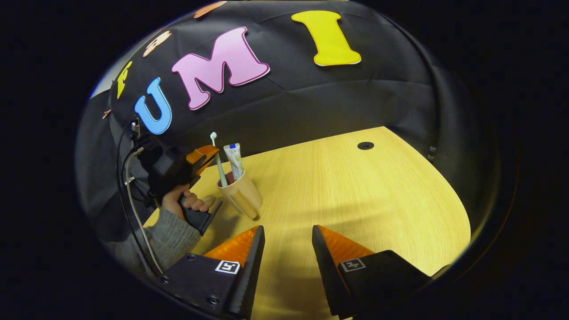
How much farther into the scene does pixel (316, 135) lie than pixel (334, 163)?
Depth difference is 17.3 cm.
How far is pixel (302, 240) from where the picture was taken?
About 20.3 cm from the camera.
Depth of pixel (319, 128) from the viewer?
Maybe 51.7 cm.
camera to pixel (246, 74) distance pls
37.0 cm, roughly.
How far back from pixel (379, 90) is pixel (198, 127) along the optical axis?
It's 16.8 cm farther away.
If you measured straight from pixel (316, 135) to pixel (319, 128) with a ruler, what would you get?
3.6 cm
